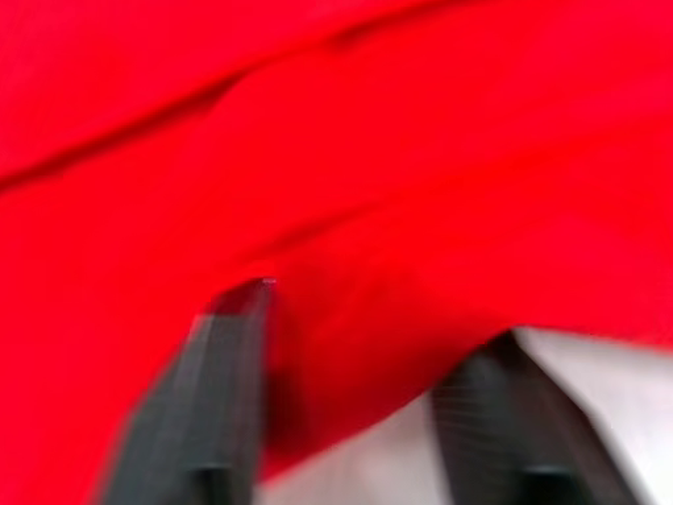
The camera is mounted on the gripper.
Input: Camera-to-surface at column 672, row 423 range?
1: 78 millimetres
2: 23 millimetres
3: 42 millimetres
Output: 1
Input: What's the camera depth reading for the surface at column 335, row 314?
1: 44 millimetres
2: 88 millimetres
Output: 2
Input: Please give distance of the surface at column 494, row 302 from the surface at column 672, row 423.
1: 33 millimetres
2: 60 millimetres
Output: 1
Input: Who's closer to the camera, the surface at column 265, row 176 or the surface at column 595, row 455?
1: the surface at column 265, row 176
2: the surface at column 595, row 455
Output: 2
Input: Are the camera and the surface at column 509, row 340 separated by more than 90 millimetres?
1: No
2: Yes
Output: 1
